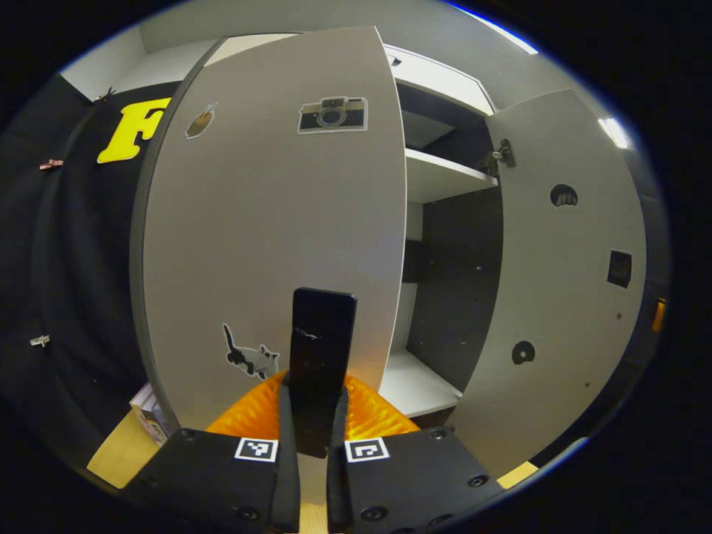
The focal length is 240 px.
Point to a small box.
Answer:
(150, 415)

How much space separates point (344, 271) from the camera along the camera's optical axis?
0.153 metres

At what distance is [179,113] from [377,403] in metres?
0.260

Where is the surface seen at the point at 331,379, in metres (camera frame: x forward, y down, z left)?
(0.098, 0.059, 0.009)

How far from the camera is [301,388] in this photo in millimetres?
98

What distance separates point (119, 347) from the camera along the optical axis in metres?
0.423

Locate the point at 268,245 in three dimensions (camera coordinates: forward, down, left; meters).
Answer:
(0.143, -0.016, 0.055)

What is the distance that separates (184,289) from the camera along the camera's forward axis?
129mm

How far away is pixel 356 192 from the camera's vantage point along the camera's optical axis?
15.4 cm

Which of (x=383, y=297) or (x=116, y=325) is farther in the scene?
(x=116, y=325)

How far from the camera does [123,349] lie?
16.90 inches

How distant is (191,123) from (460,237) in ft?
1.549

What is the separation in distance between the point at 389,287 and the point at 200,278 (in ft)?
0.414

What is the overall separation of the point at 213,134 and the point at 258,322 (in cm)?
15.9

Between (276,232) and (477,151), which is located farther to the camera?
(477,151)

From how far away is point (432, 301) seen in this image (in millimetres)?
522

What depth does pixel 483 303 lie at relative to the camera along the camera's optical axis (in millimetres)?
374
